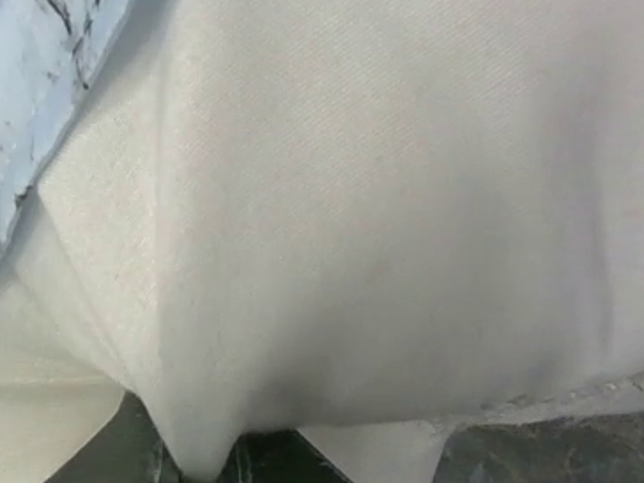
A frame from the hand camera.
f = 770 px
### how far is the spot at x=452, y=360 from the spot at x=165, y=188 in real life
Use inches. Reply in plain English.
Going straight from the spot at x=165, y=188 to the spot at x=452, y=360 covers 1.8 inches.

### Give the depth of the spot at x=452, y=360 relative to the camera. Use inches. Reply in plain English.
The image puts the spot at x=452, y=360 at a depth of 4.2 inches.

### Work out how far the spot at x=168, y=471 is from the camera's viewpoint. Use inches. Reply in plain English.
Looking through the camera, the spot at x=168, y=471 is about 3.3 inches away.

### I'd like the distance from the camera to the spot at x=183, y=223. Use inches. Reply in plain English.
The spot at x=183, y=223 is at a depth of 3.5 inches.

